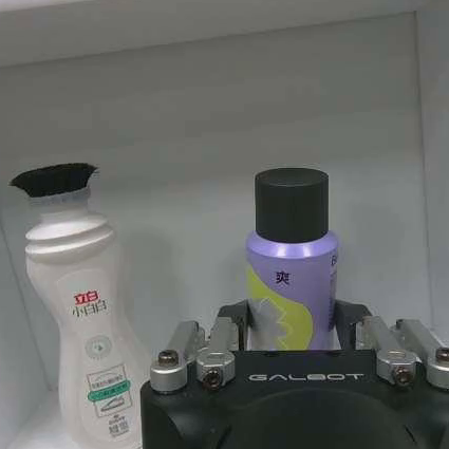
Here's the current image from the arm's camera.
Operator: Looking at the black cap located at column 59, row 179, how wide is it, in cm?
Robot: 1.3 centimetres
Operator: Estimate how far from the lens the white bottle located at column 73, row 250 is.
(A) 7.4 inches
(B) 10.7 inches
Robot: (A) 7.4 inches
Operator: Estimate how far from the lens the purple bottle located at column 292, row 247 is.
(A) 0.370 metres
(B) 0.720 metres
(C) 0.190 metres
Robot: (C) 0.190 metres
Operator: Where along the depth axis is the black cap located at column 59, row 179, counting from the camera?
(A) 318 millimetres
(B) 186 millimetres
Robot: (B) 186 millimetres
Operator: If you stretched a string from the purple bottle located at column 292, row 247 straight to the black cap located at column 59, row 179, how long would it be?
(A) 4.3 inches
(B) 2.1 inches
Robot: (A) 4.3 inches
